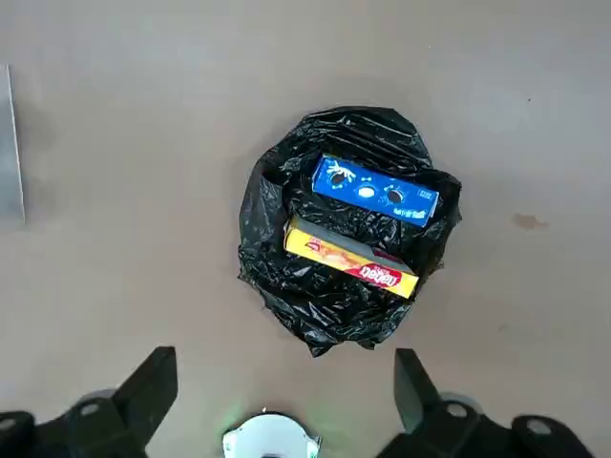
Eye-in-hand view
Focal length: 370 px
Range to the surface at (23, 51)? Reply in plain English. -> From the viewpoint of this photo, the surface at (23, 51) is 0.504 meters away.
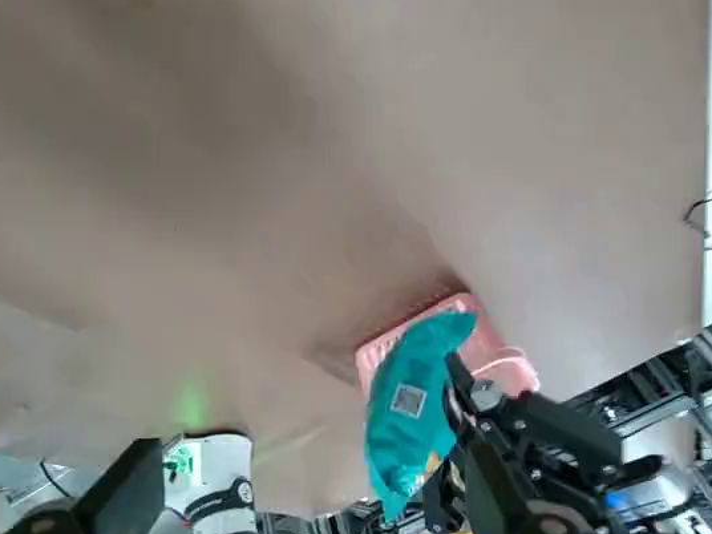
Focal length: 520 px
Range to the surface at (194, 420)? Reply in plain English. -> From the viewpoint of this photo, the surface at (194, 420) is 0.905 meters away.
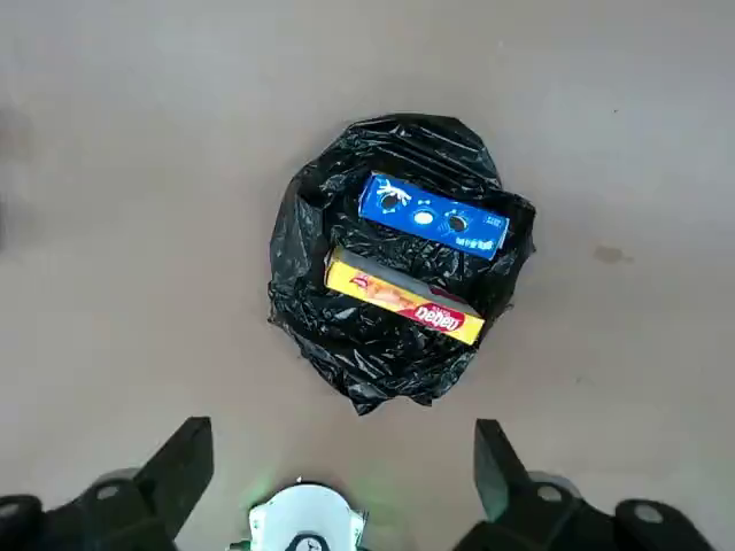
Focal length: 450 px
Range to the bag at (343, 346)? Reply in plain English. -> From the viewpoint of this photo, the bag at (343, 346) is 0.598 meters away.
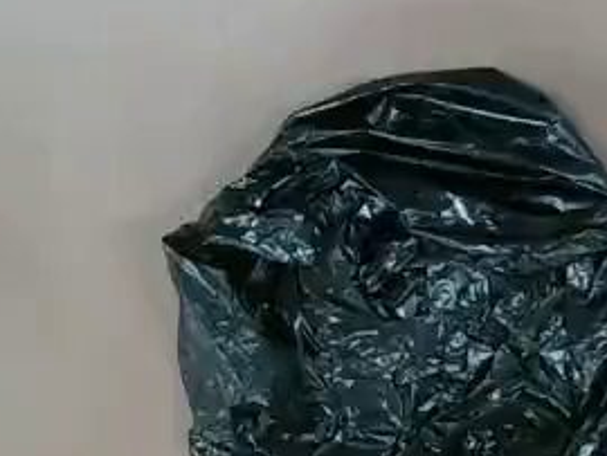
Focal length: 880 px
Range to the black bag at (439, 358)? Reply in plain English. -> From the viewpoint of this photo, the black bag at (439, 358) is 0.569 meters away.
